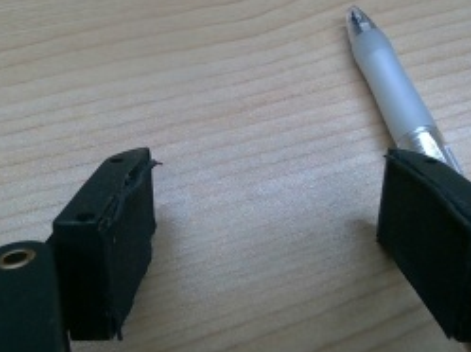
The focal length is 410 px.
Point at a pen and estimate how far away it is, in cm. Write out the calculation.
Pixel: (411, 127)
Edges: (379, 106), (413, 86)
Size in the image = √((413 - 379)² + (106 - 86)²) = 39 px
Actual size ≈ 1.1 cm
Depth = focal length × actual size / size in the image = 410 × 1.1 / 39 = 11.6 cm
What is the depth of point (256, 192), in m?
0.112
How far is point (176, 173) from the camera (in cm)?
11.5
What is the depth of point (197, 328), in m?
0.095
